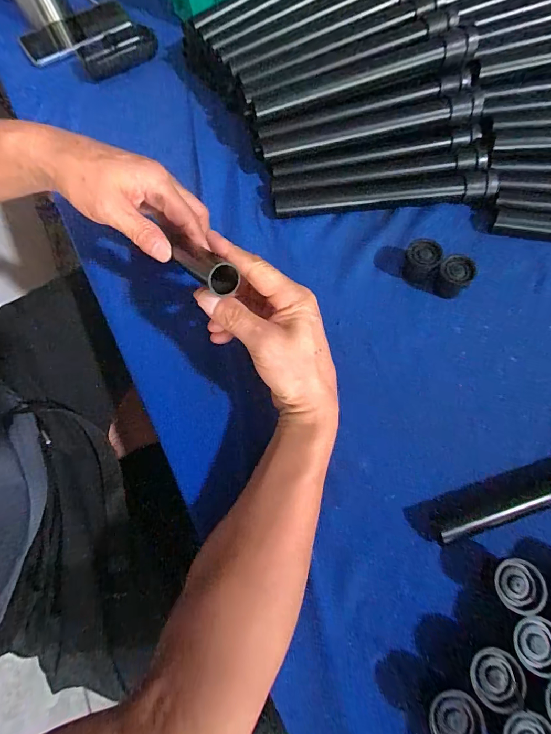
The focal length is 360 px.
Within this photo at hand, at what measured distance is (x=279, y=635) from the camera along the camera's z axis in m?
0.229

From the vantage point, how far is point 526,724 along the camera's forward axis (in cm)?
23.0

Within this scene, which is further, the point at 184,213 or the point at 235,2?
the point at 235,2

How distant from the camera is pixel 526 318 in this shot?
36.7cm

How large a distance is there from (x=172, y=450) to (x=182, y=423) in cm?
2.7

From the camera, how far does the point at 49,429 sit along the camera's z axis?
0.413 metres

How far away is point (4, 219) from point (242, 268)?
107.7cm

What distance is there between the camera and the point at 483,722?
230mm

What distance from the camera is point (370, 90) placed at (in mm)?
412

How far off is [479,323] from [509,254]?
0.094 meters

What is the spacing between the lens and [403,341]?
1.215 feet

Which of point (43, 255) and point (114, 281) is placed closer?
point (114, 281)

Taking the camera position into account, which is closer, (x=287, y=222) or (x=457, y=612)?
(x=457, y=612)

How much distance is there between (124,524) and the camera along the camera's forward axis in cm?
40.0

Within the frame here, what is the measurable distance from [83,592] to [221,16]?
27.04 inches

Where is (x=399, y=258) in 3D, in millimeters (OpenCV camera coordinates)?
(136, -120, 398)

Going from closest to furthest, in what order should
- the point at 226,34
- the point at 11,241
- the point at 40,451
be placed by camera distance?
the point at 40,451 → the point at 226,34 → the point at 11,241

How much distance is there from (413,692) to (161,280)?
0.424m

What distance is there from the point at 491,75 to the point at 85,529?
0.685 meters

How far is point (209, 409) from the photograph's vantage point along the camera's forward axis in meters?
0.355

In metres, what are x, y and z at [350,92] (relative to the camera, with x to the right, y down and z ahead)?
(0.085, -0.311, 0.410)

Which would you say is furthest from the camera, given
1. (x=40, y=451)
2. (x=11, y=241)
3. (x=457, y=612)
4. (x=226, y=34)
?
(x=11, y=241)

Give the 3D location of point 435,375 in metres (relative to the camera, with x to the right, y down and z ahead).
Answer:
(0.157, 0.008, 0.355)
